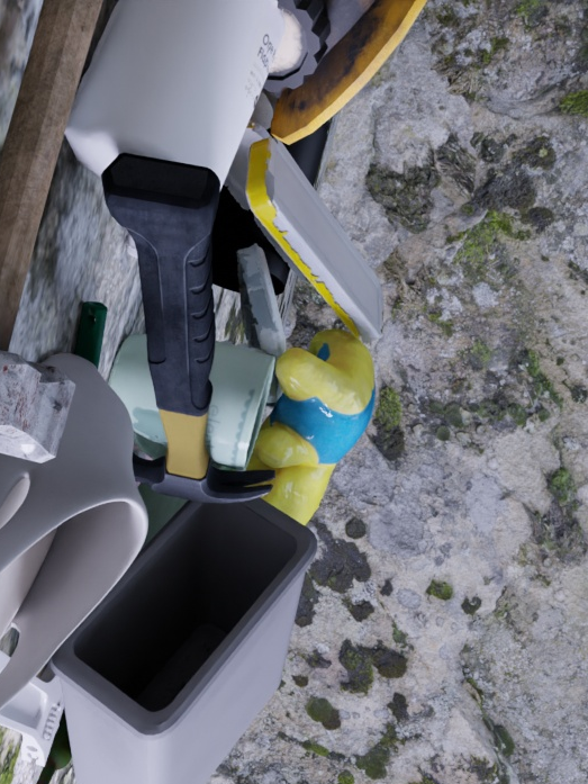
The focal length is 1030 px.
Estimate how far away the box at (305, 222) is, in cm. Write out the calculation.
Edges: (240, 143), (377, 340)
True size ≈ 18.4 cm
Size in pixels = sqrt((377 - 240)^2 + (340 - 143)^2) = 240 px
Depth = focal length * true size / size in pixels = 1030 * 18.4 / 240 = 79.0 cm
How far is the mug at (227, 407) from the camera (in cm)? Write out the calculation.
Edges: (107, 379), (274, 379)
True size ≈ 11.7 cm
Size in pixels = 274 - 107 = 167 px
Depth = focal length * true size / size in pixels = 1030 * 11.7 / 167 = 72.2 cm
